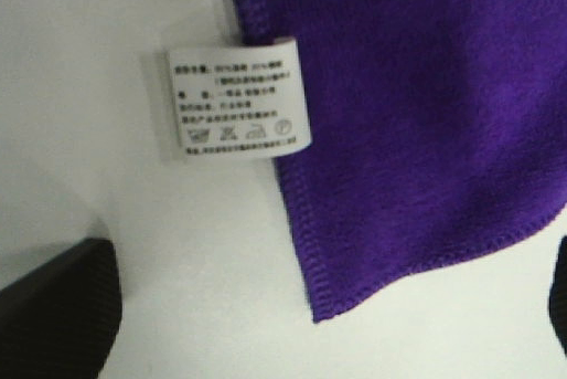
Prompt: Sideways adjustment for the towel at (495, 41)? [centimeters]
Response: Lining my fingers up with the towel at (495, 41) takes a sideways move of 4.2 cm right.

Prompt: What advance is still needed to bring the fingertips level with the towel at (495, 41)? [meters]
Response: In the gripper's forward direction, the gap from the tips to the towel at (495, 41) measures 0.039 m.

